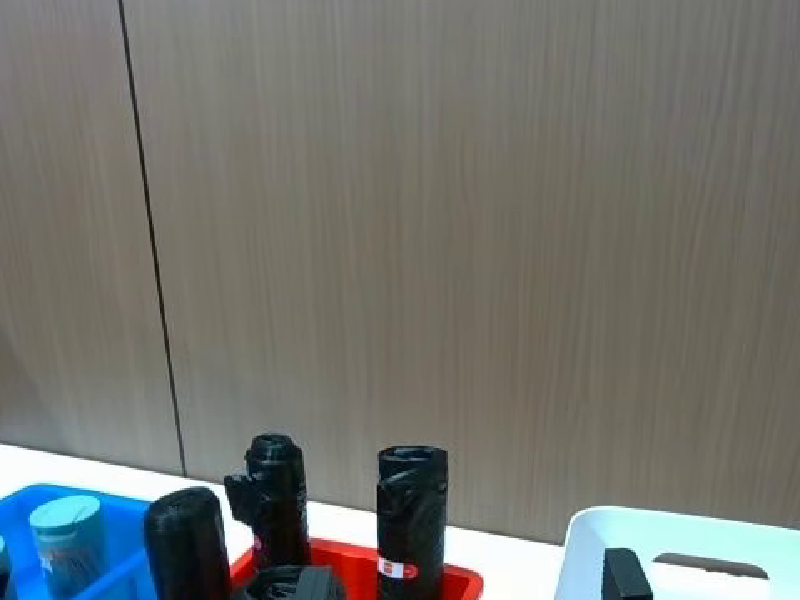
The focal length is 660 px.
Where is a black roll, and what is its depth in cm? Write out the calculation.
Position in the image: (411, 492)
Opposite edges: (379, 567), (441, 567)
Apparent span = 441 − 379 = 62 px
Real span ≈ 4.1 cm
Distance = focal length × real span ÷ apparent span = 660 × 4.1 ÷ 62 = 43.6 cm
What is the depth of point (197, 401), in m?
0.71
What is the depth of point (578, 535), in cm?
45.1
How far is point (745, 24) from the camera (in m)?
0.46
